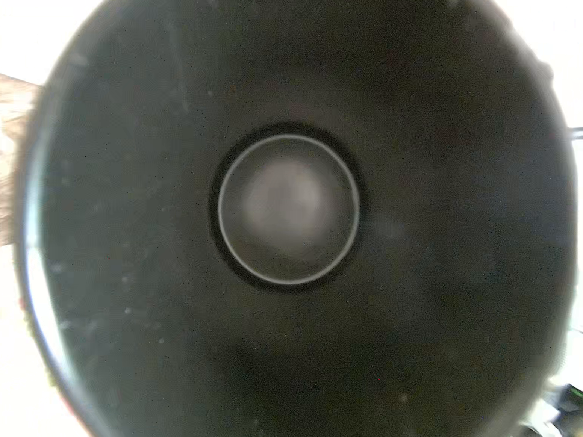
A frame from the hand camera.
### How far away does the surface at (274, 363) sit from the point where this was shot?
I'd estimate 8.4 cm.

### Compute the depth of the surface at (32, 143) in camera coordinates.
Close to 4.7 cm.

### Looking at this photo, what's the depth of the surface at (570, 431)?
That's 34.0 cm.

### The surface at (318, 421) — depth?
6.3 cm.

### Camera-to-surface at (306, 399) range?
I'd say 7.1 cm.

